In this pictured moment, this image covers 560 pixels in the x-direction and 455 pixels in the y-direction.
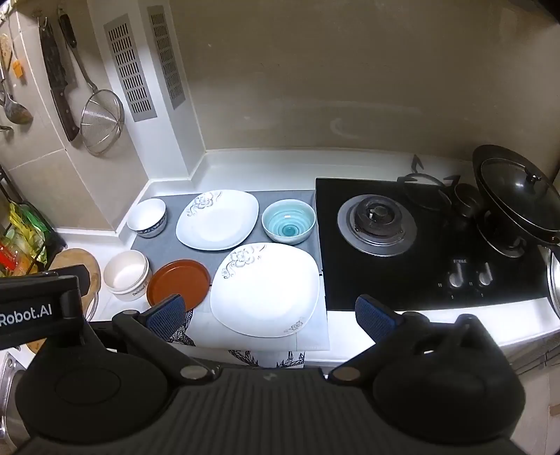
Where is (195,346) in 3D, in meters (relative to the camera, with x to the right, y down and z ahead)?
(-0.137, 0.210, 0.438)

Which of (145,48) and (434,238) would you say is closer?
(145,48)

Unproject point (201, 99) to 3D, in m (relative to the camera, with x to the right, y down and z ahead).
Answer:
(-0.200, -0.391, 0.681)

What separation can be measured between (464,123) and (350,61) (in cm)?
41.3

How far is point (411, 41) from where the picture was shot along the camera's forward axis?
18.02 inches

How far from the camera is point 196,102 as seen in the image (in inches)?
27.06

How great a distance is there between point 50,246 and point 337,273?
2.824ft

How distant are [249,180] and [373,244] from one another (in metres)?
0.41

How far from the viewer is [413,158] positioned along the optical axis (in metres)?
0.71

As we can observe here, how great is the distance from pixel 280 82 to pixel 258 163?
27.7 cm

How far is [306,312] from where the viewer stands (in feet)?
1.51

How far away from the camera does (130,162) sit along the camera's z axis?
647 millimetres

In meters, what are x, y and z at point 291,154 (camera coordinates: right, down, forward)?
(0.067, -0.242, 0.781)

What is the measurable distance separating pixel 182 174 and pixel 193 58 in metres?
0.34

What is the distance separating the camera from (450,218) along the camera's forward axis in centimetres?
58.8

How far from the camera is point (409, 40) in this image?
1.501 feet

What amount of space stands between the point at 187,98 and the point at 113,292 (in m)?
0.56

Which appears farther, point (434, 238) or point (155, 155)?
point (155, 155)

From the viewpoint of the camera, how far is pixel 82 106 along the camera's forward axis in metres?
0.42

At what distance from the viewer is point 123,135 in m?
0.60

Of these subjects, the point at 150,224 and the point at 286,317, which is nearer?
the point at 286,317
